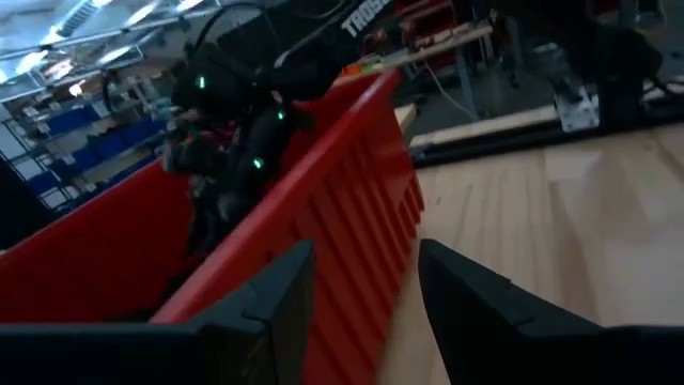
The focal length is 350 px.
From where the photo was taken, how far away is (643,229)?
1.254 ft

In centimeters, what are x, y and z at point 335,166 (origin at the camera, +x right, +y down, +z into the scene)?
(-0.8, -2.5, 29.5)

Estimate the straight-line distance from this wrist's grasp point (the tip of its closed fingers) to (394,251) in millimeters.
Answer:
293

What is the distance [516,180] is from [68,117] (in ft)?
19.233

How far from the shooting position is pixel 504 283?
0.075 m

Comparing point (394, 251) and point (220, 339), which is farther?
point (394, 251)

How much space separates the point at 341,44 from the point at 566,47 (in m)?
0.346

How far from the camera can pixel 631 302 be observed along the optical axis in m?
0.321

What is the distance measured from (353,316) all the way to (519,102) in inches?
116.74

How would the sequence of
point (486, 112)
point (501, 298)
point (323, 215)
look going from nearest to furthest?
point (501, 298) < point (323, 215) < point (486, 112)

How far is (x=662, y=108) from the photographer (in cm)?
53.6

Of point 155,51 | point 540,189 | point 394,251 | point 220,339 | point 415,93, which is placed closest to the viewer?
point 220,339

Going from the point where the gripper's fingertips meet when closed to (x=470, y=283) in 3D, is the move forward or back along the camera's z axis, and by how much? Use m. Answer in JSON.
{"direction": "back", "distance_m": 0.035}

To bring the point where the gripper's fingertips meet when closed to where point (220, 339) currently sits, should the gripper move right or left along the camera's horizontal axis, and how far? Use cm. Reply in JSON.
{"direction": "left", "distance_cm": 2.4}

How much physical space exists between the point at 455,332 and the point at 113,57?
661.5 cm

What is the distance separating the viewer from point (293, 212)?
233 millimetres

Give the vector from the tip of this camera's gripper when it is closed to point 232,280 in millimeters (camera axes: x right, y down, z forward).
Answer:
(-68, 24, 67)

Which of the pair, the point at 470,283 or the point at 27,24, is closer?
the point at 470,283

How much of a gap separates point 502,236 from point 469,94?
2768 mm

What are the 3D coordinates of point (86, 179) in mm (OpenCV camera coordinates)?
(-3552, -230, 4707)

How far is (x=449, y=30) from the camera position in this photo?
275.3 cm

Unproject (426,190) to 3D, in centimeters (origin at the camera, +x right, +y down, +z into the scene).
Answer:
(15.4, -0.9, 64.8)

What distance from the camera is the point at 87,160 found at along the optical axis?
4.730 meters

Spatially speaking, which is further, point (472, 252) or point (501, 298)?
point (472, 252)

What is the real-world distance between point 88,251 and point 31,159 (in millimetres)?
5386

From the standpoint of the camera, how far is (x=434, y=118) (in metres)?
3.448

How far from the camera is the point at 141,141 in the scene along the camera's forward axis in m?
5.091
